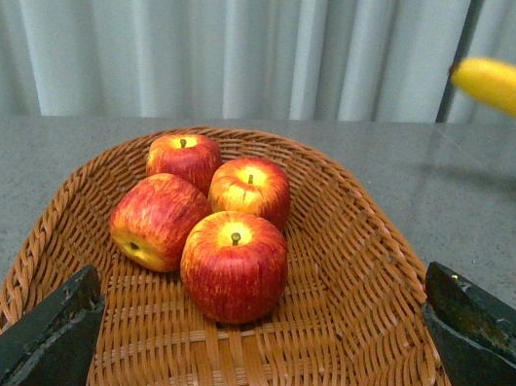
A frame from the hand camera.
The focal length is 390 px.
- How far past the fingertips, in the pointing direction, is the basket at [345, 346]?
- 7.8 centimeters
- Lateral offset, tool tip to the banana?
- 24.9 centimeters right
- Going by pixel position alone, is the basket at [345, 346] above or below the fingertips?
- below
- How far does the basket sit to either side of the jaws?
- 6.7 centimeters right
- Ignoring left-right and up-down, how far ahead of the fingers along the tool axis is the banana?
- 26.1 centimeters
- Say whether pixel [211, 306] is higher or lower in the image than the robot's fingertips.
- lower
